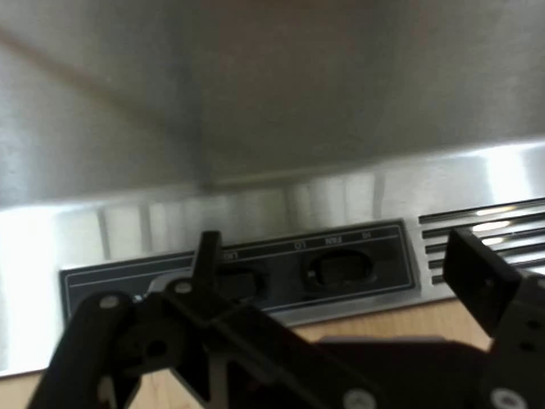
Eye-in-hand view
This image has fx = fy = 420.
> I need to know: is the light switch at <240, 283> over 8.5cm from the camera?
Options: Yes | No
Yes
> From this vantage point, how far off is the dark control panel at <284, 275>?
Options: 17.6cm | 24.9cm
17.6cm
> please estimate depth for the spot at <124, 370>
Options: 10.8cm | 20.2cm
10.8cm
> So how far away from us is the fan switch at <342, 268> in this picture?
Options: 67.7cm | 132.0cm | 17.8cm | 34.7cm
17.8cm
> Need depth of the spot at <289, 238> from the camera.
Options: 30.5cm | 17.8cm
17.8cm
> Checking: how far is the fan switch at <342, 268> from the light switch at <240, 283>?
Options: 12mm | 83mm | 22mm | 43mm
43mm
